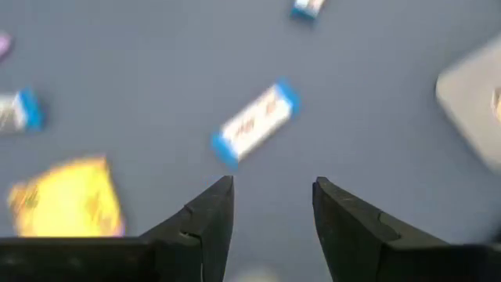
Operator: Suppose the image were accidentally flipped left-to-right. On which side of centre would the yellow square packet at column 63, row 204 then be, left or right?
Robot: right
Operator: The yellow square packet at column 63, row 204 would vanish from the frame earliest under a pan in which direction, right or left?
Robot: right
